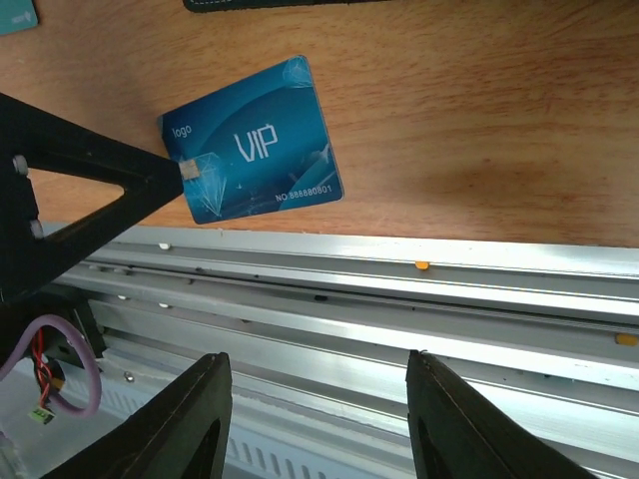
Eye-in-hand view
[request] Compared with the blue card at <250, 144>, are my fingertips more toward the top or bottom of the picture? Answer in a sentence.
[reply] The fingertips are closer to the bottom edge than the blue card at <250, 144>.
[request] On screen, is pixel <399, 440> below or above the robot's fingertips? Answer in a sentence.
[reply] In the picture, pixel <399, 440> is below the robot's fingertips.
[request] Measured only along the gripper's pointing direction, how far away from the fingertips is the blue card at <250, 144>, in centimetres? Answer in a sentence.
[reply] To be level with the blue card at <250, 144>, the gripper must still advance 9.0 centimetres.
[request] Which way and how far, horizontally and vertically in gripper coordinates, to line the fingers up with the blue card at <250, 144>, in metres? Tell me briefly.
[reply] The gripper should go 0.029 metres left and 0.036 metres up.
